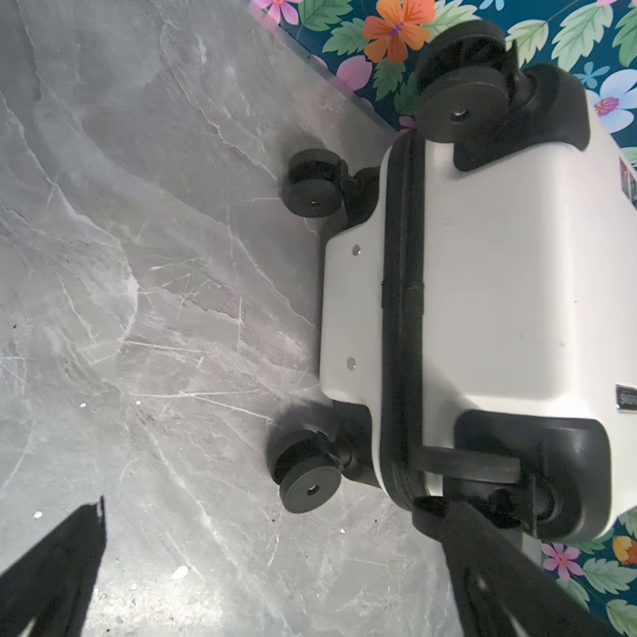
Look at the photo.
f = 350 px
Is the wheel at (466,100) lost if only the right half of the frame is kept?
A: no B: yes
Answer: A: no
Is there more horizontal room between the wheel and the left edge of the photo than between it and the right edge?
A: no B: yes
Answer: B: yes
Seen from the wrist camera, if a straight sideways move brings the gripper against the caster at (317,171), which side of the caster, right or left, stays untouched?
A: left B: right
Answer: B: right
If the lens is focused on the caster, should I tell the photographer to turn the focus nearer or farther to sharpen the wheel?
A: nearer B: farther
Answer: A: nearer
